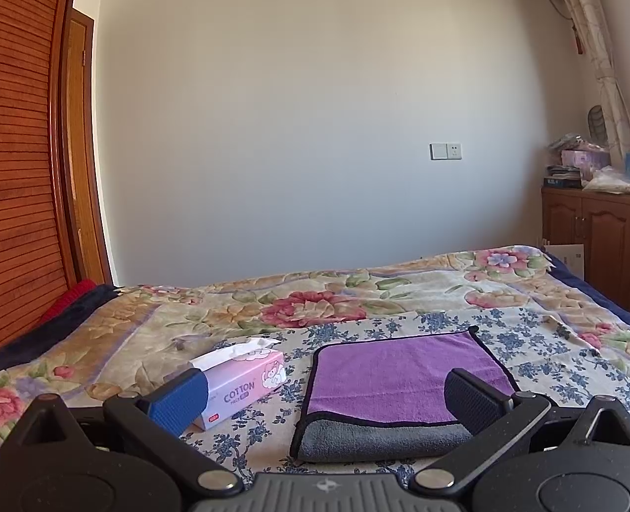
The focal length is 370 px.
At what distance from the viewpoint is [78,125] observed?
1617 mm

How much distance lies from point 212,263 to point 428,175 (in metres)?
1.217

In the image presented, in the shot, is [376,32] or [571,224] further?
[376,32]

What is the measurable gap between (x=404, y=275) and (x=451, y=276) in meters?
0.138

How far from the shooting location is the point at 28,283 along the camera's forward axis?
73.6 centimetres

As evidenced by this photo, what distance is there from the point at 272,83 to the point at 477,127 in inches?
42.75

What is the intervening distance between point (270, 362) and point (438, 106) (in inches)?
66.74

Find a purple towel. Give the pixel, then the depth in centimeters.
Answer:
[399, 379], 48.4 centimeters

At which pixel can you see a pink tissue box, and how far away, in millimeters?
(246,379), 457 millimeters

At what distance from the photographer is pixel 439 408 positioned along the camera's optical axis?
1.318ft

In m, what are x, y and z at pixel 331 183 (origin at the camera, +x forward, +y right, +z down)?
(1.826, 0.079, -0.362)

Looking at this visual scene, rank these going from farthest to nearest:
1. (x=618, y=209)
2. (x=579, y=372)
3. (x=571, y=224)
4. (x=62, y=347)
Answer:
(x=571, y=224) → (x=618, y=209) → (x=62, y=347) → (x=579, y=372)

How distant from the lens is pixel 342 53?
1.693 m

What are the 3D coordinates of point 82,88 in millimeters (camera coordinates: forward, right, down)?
(1617, -1306, -968)

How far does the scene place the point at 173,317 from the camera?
89.4 cm

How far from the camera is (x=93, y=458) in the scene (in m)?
0.057

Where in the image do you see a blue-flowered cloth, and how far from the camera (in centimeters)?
[538,349], 50.7 centimeters

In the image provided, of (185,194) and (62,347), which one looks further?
(185,194)

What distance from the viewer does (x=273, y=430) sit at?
1.331 feet

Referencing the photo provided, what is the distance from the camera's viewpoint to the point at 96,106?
175.2cm
